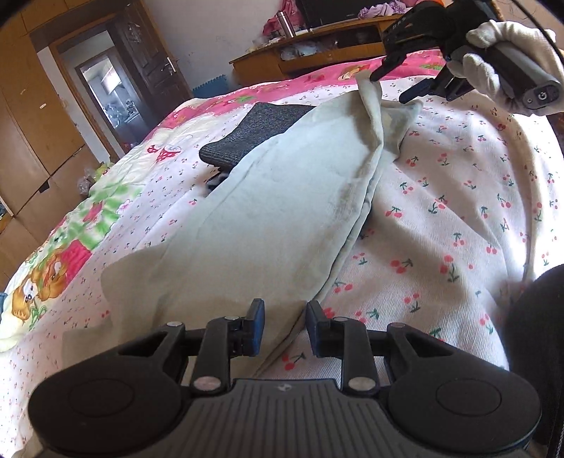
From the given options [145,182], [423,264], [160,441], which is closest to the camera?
[160,441]

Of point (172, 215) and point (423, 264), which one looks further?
point (172, 215)

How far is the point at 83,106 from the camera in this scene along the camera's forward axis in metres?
1.782

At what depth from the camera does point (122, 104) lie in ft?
9.285

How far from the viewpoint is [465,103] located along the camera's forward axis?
27.1 centimetres

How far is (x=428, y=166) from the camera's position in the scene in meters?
0.227

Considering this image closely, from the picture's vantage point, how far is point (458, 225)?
0.536ft

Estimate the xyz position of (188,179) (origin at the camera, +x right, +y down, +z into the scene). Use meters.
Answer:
(-0.181, -0.123, 0.466)

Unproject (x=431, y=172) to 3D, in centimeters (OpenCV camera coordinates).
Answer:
(14.4, -6.9, 22.0)

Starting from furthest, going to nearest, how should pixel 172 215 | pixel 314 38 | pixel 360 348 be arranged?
pixel 314 38 > pixel 172 215 > pixel 360 348

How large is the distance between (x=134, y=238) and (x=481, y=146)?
1.560 ft

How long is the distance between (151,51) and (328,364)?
2.832 m

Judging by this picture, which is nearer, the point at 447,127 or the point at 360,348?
the point at 360,348

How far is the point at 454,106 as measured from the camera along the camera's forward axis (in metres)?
0.281

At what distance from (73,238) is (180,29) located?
7.634 ft

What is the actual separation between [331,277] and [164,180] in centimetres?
44.7

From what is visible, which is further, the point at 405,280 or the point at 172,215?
the point at 172,215

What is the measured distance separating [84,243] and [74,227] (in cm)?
27.0

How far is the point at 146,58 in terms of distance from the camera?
6.208 feet

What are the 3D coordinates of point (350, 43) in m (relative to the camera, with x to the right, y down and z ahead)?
(0.349, -1.058, 1.053)

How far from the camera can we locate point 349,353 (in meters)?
0.074

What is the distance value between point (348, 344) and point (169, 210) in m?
0.366

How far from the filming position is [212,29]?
5.307ft
